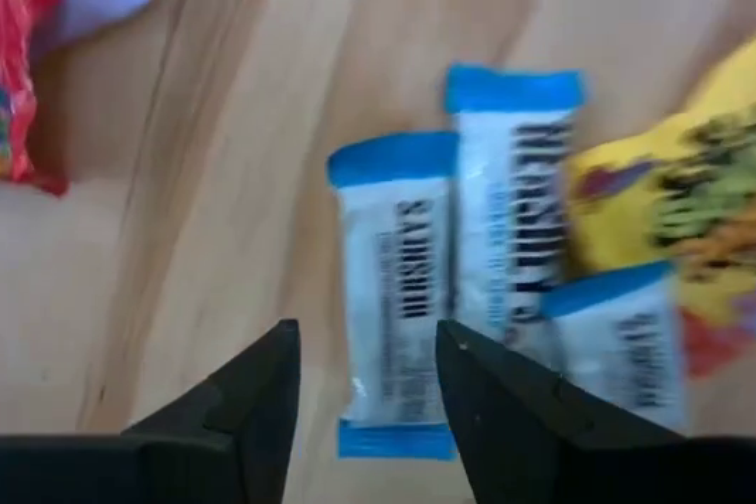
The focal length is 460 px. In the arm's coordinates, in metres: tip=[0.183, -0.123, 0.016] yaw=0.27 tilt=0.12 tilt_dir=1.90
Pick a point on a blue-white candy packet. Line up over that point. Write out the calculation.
Blue-white candy packet: pixel (402, 276)
Where the gripper would land: (366, 318)
Gap right in the picture: about 0.010 m
Gap up in the picture: about 0.012 m
Picture right, in the arm's axes = (cos(yaw), sin(yaw)) = (cos(0.27), sin(0.27)) = (0.964, 0.267)
Picture up, in the arm's axes = (-sin(yaw), cos(yaw)) = (-0.267, 0.964)
Move = gap right * picture right + gap up * picture up = 0.010 * (0.964, 0.267) + 0.012 * (-0.267, 0.964) = (0.006, 0.014) m
Goal = tip + move = (0.183, -0.123) + (0.006, 0.014) = (0.189, -0.109) m
Distance to move = sqrt(0.006^2 + 0.014^2) = 0.015 m
Lined up before the move (within 0.02 m)? 0.015 < 0.02, so yes
